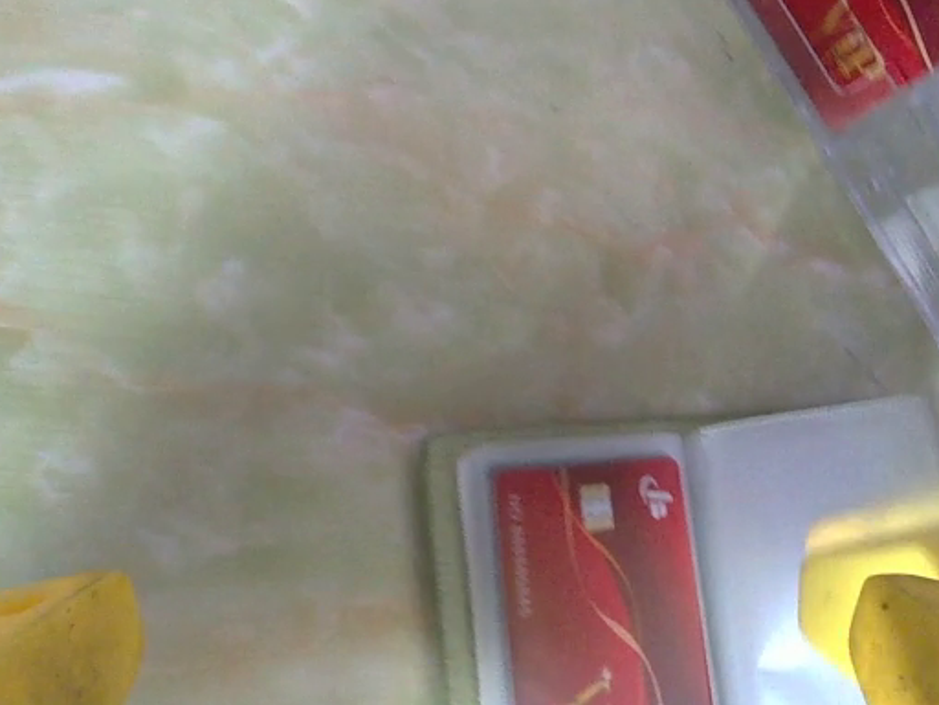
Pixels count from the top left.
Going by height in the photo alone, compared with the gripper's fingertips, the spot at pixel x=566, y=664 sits lower.
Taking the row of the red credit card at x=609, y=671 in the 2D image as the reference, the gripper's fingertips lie above it.
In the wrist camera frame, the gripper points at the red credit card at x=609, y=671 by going down.
